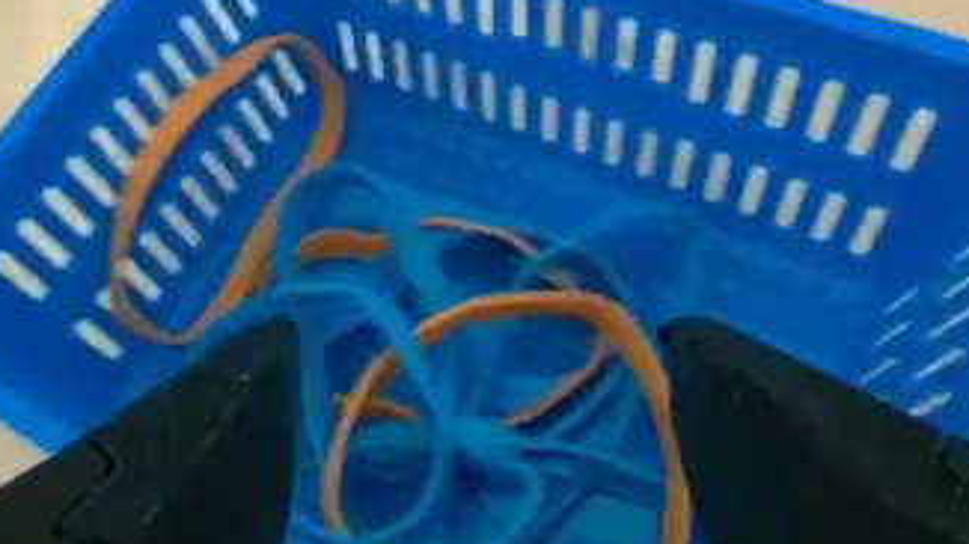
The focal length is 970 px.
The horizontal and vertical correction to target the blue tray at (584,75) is 2.4 centimeters right and 1.5 centimeters up.
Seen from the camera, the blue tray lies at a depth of 18.3 centimeters.
